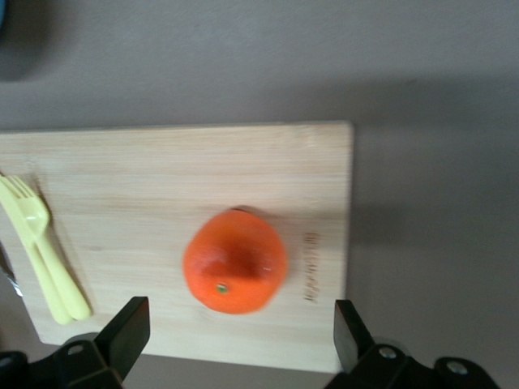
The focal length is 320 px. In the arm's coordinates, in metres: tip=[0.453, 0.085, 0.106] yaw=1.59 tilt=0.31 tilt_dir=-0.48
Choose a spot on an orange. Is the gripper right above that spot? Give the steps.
Orange: at (235, 257)
Going straight down, the gripper lands at: (256, 268)
Gap right in the picture ≈ -0.013 m
Gap up in the picture ≈ 0.008 m
Picture right, in the arm's axes = (cos(yaw), sin(yaw)) = (cos(1.59), sin(1.59)) = (-0.019, 1.000)
Picture up, in the arm's axes = (-sin(yaw), cos(yaw)) = (-1.000, -0.019)
Move = gap right × picture right + gap up × picture up = -0.013 × (-0.019, 1.000) + 0.008 × (-1.000, -0.019) = (-0.008, -0.013) m
New position = tip + move = (0.453, 0.085) + (-0.008, -0.013) = (0.445, 0.072) m
Length of the move = √((-0.008)² + (-0.013)²) = 0.015 m
Lined up (within 0.02 m)? 0.015 < 0.02, so yes
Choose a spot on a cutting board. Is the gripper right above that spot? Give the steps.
Cutting board: at (128, 194)
Going straight down, the gripper lands at: (256, 268)
Gap right in the picture ≈ -0.114 m
Gap up in the picture ≈ 0.030 m
Picture right, in the arm's axes = (cos(yaw), sin(yaw)) = (cos(1.59), sin(1.59)) = (-0.019, 1.000)
Picture up, in the arm's axes = (-sin(yaw), cos(yaw)) = (-1.000, -0.019)
Move = gap right × picture right + gap up × picture up = -0.114 × (-0.019, 1.000) + 0.030 × (-1.000, -0.019) = (-0.028, -0.115) m
New position = tip + move = (0.453, 0.085) + (-0.028, -0.115) = (0.425, -0.030) m
Length of the move = √((-0.028)² + (-0.115)²) = 0.118 m
Lined up (within 0.02 m)? 0.118 ≥ 0.02, so no
